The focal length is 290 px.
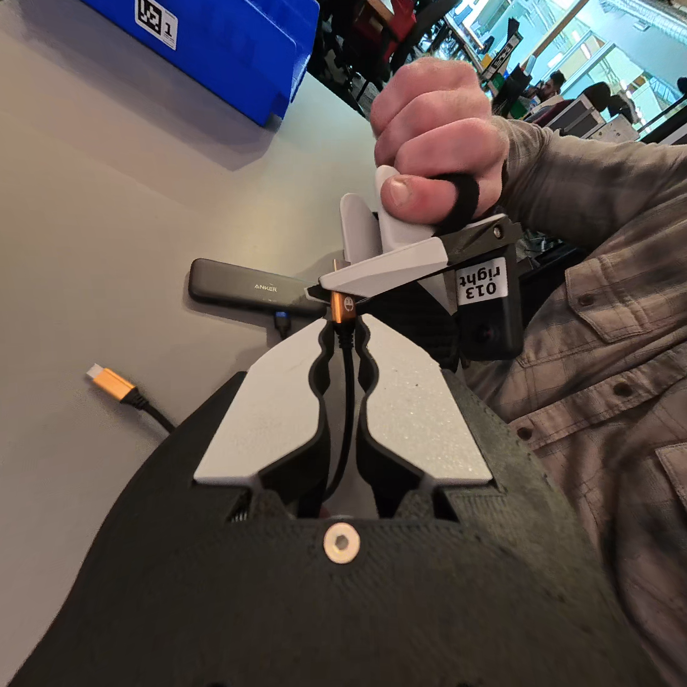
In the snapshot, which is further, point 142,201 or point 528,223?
point 528,223

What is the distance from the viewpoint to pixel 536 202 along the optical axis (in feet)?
1.213

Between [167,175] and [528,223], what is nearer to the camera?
[167,175]

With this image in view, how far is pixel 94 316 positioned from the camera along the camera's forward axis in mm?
193

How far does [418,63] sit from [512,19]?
15.563 ft

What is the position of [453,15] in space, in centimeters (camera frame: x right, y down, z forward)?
(187.2, -557.4, 490.5)

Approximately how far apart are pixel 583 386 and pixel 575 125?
2056mm

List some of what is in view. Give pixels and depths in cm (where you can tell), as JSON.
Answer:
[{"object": "blue-tipped cable", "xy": [281, 321]}, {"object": "grey table", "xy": [111, 223], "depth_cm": 22.6}, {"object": "black cable", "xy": [349, 368]}, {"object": "orange plug", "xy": [342, 306], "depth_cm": 13.4}]

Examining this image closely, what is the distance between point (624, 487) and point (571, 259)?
49.5 centimetres

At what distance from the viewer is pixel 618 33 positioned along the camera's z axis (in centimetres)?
444.9

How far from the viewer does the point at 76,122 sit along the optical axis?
9.64 inches

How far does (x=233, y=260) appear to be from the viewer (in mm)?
275

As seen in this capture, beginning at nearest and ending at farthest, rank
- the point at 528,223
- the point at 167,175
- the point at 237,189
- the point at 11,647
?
the point at 11,647 → the point at 167,175 → the point at 237,189 → the point at 528,223

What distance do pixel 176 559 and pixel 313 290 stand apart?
0.345 ft

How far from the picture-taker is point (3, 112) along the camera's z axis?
0.215 m

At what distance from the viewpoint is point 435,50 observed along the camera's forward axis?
4.959 meters

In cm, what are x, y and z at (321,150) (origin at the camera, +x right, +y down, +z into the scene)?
(-3.5, -30.9, 46.0)

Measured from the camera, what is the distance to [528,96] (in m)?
2.815
